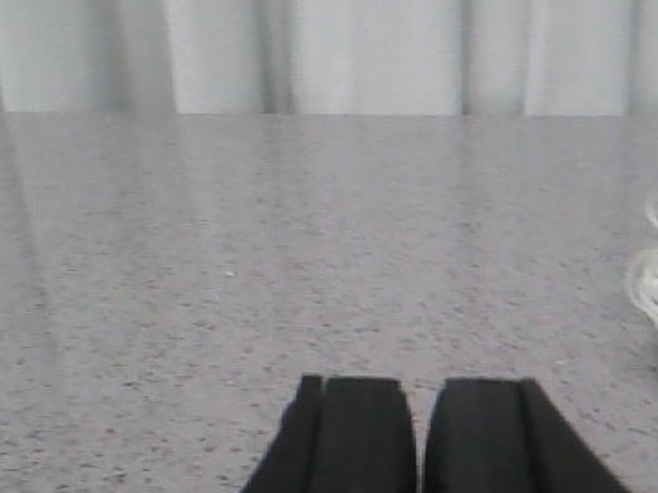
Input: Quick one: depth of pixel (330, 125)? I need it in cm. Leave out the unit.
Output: 70.0
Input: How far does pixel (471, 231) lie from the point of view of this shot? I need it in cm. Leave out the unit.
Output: 46.5
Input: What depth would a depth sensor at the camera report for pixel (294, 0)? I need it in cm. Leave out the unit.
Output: 71.3
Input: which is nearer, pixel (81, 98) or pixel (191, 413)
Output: pixel (191, 413)
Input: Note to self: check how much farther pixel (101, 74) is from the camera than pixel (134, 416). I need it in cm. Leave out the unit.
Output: 46.0
